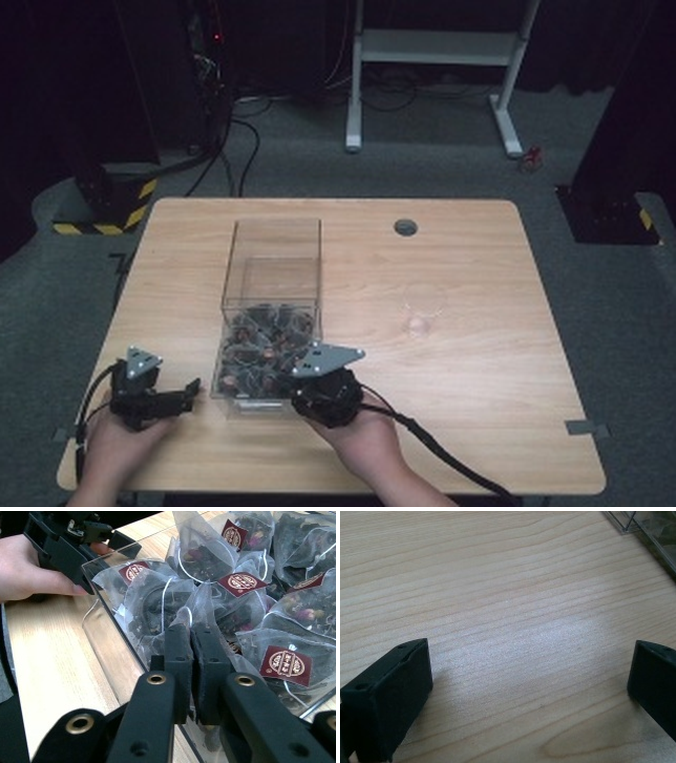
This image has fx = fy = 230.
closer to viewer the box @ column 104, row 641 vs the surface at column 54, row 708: The surface at column 54, row 708
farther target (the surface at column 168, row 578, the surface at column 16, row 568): The surface at column 16, row 568
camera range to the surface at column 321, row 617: 11.1 centimetres
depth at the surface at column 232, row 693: 6.8 centimetres
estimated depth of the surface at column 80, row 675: 21.5 centimetres
